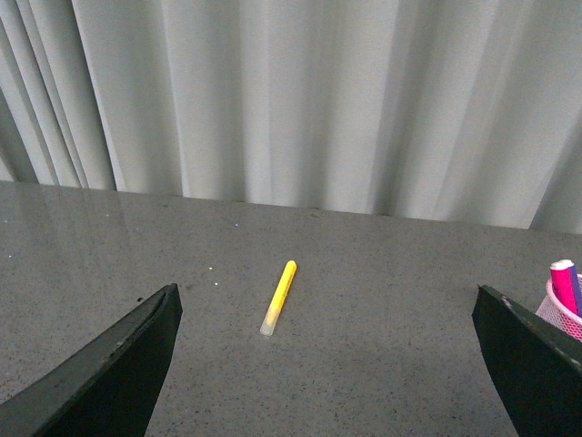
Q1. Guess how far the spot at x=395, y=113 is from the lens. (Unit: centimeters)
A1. 60.3 cm

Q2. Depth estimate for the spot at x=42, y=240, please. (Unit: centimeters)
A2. 57.5 cm

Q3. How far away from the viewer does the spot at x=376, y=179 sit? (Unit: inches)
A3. 25.8 in

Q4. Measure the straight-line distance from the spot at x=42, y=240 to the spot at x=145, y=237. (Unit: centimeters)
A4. 16.1 cm

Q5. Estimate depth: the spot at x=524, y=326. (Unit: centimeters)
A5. 8.0 cm

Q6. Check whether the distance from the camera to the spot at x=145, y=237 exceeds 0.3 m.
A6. yes

